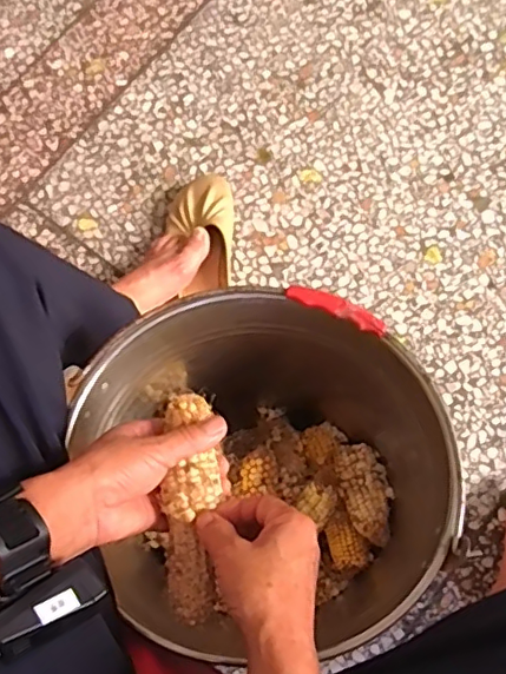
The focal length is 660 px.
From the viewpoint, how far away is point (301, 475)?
2.356 ft

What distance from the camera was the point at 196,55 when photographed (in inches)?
43.36

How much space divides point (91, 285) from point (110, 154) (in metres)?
0.402

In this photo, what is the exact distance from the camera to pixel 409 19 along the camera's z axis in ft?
3.613

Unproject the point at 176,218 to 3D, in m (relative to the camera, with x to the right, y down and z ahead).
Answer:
(-0.102, -0.147, 0.970)

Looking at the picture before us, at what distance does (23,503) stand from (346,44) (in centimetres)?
90.9

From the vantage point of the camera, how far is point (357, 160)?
1017 millimetres

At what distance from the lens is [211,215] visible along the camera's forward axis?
937 millimetres

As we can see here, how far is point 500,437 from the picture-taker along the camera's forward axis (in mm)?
841

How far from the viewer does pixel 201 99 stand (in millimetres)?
1074

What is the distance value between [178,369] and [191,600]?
0.896ft

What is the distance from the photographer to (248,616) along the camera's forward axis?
0.381 m

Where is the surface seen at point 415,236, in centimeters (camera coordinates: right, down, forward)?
(23.2, -12.7, 96.4)

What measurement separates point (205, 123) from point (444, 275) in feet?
1.366

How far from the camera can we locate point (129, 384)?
2.058ft

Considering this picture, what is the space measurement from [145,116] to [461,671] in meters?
0.922

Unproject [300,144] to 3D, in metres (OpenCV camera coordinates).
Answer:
(0.073, -0.261, 1.032)

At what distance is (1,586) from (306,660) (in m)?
0.188
